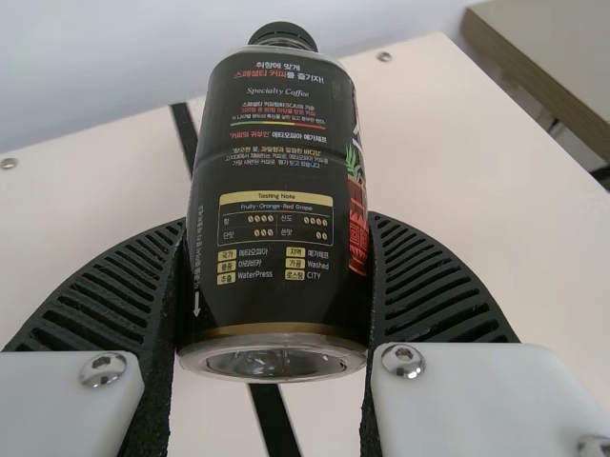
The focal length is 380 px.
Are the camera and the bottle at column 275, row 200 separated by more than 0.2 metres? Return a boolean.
False
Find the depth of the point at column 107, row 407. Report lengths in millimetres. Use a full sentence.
The point at column 107, row 407 is at a depth of 56 millimetres.
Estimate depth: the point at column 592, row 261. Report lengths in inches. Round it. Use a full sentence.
The distance from the camera to the point at column 592, row 261 is 11 inches.
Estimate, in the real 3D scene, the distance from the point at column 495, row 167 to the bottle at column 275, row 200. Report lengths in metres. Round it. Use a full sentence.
The estimated distance from the bottle at column 275, row 200 to the point at column 495, row 167 is 0.29 metres.
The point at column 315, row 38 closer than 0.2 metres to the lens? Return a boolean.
False
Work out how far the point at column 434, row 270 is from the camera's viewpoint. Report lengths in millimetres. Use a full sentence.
Looking through the camera, the point at column 434, row 270 is about 92 millimetres away.
